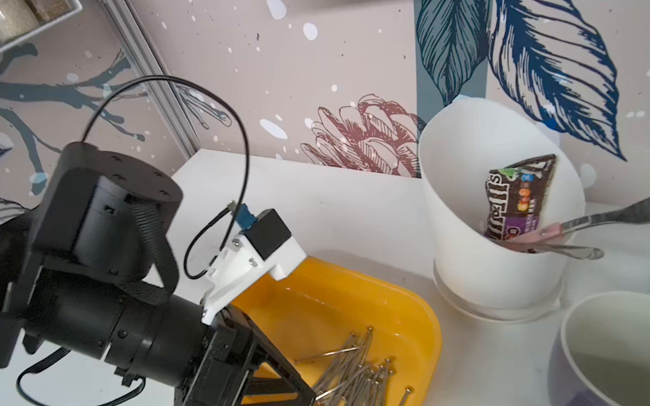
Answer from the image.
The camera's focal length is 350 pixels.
The z-distance from the camera to the spot at column 118, row 251 is 180 millimeters.
The z-distance from the camera to the spot at column 549, row 235 is 308 millimeters.
The z-distance from the camera to the spot at column 198, row 147 is 795 millimeters.
The z-distance from the camera to the spot at column 437, row 82 is 479 millimeters.
